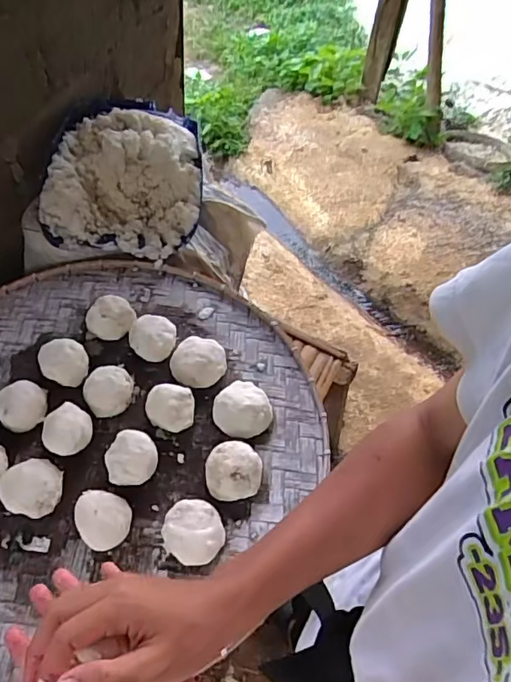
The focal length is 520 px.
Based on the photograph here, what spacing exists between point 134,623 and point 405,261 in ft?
5.522

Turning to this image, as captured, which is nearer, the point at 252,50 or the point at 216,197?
the point at 216,197

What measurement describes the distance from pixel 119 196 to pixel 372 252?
3.632 ft

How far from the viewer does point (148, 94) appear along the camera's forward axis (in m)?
1.355

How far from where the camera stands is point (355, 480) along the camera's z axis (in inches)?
17.12

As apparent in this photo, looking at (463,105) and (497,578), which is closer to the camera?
(497,578)

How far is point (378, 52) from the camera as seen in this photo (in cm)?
211.4

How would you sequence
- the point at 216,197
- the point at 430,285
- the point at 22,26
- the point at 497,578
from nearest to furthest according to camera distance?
the point at 497,578 < the point at 22,26 < the point at 216,197 < the point at 430,285

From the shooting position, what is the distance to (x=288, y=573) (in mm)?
412

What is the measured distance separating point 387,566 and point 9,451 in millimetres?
595

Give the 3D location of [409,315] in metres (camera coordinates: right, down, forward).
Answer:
(0.519, -0.084, 1.805)

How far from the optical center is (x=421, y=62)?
244.3 centimetres

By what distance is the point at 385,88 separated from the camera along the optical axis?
2.294 m

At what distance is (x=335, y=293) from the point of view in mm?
1849

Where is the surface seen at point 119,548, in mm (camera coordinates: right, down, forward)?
(-190, 289, 712)

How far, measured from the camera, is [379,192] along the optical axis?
2026 millimetres

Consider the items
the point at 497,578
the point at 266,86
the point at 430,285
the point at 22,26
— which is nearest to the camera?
the point at 497,578

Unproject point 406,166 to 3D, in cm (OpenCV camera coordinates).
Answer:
(58.7, -68.0, 209.9)

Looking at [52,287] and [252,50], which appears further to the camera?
[252,50]

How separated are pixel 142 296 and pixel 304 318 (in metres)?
0.816

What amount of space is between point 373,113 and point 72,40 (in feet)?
5.202

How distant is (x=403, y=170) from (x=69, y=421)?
176.2 cm

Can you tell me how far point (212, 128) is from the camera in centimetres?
208.7
